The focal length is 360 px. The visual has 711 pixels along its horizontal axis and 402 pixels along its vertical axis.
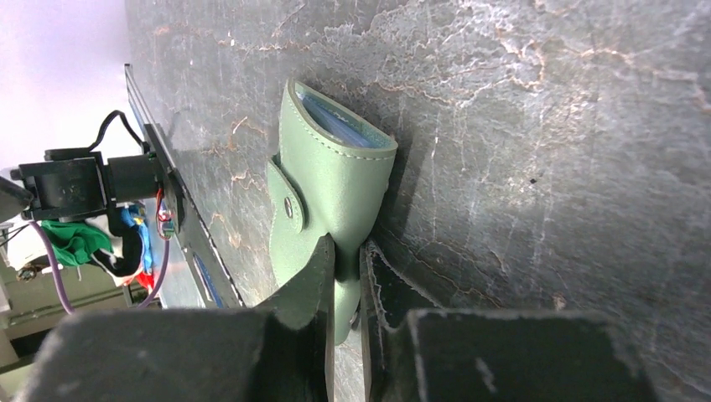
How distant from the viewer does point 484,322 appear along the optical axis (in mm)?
33

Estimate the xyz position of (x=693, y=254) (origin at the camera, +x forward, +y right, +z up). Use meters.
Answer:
(0.069, 0.065, -0.010)

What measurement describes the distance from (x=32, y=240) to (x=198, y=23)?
128.8cm

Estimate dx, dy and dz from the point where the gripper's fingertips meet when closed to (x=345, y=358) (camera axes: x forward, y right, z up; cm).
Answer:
(4.0, -0.3, -6.5)

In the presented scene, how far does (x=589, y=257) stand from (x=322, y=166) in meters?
0.08

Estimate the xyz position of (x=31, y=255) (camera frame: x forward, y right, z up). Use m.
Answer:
(1.187, -1.065, -0.175)

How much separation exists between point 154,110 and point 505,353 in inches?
23.36

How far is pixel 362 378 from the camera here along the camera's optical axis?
18.0cm

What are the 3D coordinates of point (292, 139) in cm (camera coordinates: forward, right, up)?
(14.5, -2.5, 2.5)

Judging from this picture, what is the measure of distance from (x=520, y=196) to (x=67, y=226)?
38.02 inches

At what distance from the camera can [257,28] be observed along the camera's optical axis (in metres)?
0.20

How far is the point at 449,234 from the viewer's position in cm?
11.8

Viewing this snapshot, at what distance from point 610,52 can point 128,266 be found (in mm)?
1044

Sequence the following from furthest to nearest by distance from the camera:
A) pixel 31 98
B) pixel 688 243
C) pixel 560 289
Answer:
pixel 31 98 → pixel 560 289 → pixel 688 243

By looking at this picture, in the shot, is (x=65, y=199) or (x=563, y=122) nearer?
(x=563, y=122)

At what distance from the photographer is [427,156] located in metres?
0.12

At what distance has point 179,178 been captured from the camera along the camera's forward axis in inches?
18.04

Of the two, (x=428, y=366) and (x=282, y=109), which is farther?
(x=282, y=109)

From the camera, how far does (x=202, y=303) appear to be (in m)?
0.47

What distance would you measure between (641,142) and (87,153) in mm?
543

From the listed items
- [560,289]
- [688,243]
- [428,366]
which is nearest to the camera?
[428,366]

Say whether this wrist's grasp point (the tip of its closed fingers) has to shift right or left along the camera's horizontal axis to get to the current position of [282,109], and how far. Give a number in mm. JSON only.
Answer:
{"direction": "left", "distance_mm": 29}

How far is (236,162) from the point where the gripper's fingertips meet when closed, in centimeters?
15.7

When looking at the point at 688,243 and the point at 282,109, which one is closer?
the point at 688,243

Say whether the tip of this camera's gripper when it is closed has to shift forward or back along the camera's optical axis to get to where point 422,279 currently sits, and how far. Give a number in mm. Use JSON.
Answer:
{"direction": "back", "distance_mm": 18}

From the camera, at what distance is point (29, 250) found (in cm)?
117.7

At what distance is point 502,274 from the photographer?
10.4 cm
